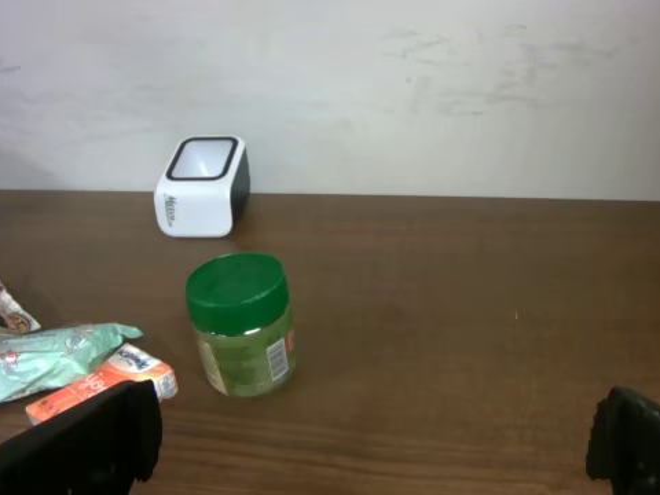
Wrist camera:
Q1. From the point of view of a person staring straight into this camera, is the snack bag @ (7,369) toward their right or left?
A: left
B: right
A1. B

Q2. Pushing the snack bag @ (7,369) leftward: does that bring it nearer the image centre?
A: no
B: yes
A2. A

